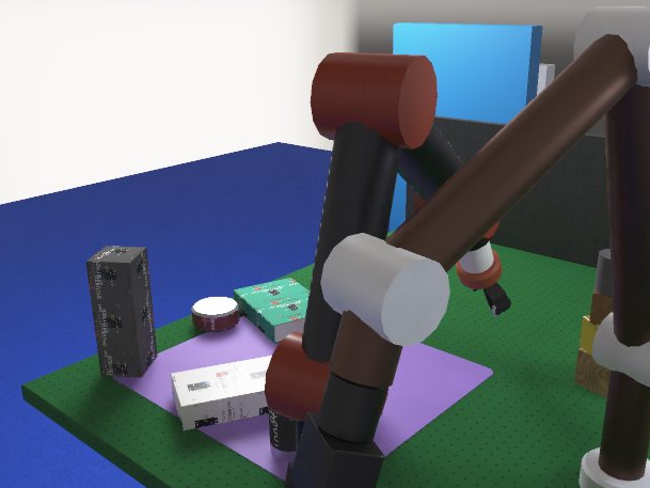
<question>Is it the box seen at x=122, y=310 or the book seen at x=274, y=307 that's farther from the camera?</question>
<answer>the book</answer>
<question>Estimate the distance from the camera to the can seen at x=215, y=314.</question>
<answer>49.3 inches</answer>
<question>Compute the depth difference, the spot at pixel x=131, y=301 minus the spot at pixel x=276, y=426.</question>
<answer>6.7 inches</answer>
